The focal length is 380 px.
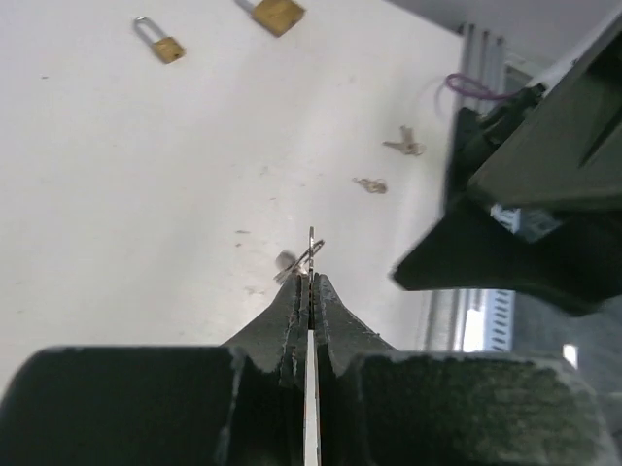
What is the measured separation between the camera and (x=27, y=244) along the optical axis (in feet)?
1.207

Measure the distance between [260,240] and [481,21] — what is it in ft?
1.933

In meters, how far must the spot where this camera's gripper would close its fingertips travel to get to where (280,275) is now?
0.281

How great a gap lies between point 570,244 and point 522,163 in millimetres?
119

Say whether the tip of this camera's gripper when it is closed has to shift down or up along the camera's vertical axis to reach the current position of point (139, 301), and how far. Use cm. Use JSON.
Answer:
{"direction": "down", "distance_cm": 4.6}

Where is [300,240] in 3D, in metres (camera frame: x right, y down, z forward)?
(-0.012, 0.004, 0.448)

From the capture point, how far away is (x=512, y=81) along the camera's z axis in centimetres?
67.0

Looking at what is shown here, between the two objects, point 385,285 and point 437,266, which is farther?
point 385,285

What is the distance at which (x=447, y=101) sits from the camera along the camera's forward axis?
0.597 meters

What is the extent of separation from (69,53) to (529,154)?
0.523m

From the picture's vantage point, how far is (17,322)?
34.4 cm

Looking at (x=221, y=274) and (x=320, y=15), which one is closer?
(x=221, y=274)

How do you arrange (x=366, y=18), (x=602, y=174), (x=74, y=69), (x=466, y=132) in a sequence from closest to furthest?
1. (x=602, y=174)
2. (x=74, y=69)
3. (x=466, y=132)
4. (x=366, y=18)

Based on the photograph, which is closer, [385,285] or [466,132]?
[385,285]

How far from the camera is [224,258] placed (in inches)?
16.39

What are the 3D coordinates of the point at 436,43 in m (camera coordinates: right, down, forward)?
(0.212, -0.328, 0.640)

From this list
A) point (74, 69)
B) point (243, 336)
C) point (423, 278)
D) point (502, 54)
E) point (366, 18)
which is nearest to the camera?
point (243, 336)

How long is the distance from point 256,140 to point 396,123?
0.688 ft

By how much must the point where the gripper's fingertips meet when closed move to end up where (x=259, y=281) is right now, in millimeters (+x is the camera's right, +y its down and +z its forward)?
(-57, 30, 269)

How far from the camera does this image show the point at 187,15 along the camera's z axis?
0.517 metres

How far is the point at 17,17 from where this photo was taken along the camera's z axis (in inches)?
17.61

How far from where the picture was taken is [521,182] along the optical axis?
0.118 metres

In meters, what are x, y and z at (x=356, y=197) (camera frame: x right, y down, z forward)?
(0.057, -0.050, 0.489)

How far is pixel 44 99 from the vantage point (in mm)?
422

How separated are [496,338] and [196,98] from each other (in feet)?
1.581

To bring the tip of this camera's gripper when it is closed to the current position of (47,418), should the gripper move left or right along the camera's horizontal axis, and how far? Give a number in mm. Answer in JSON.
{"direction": "left", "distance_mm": 21}

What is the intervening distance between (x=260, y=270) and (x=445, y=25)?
59.2 centimetres
